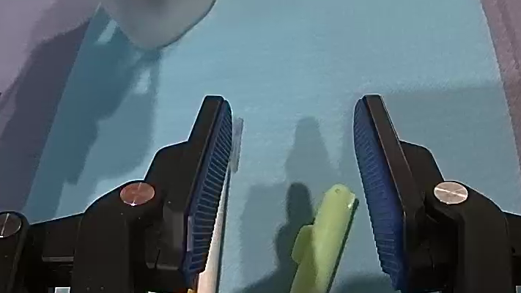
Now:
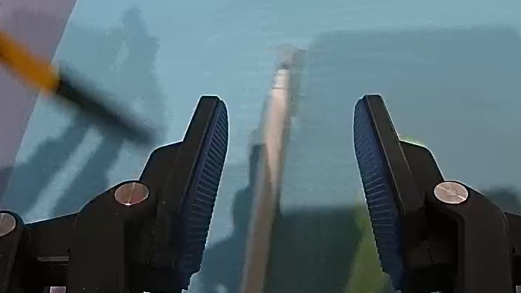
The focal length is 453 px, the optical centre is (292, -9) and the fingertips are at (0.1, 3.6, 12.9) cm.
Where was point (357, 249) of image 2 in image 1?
[295, 276]
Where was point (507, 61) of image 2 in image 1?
[433, 110]
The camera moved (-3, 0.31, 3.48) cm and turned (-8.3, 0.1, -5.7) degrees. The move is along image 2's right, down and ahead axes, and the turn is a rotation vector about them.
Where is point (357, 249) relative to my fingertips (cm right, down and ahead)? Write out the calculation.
Same point in image 1: (295, 276)
Lens distortion: too large to triangulate
Depth by eye ~ 13.3 cm
Right of the camera ~ 2.2 cm
Down from the camera ~ 8.7 cm
From the fingertips = (right, down, depth) - fingertips = (2.2, 8.7, 13.3) - (0.1, 3.6, 12.9) = (2.1, 5.1, 0.4) cm
Between the fingers? no
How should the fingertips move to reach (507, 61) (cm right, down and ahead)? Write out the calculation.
Same point in image 1: (433, 110)
Lens distortion: too large to triangulate
Depth by eye ~ 16.7 cm
Right of the camera ~ 8.7 cm
Down from the camera ~ 2.9 cm
From the fingertips = (right, down, depth) - fingertips = (8.7, 2.9, 16.7) - (0.1, 3.6, 12.9) = (8.6, -0.7, 3.8) cm
Between the fingers? no
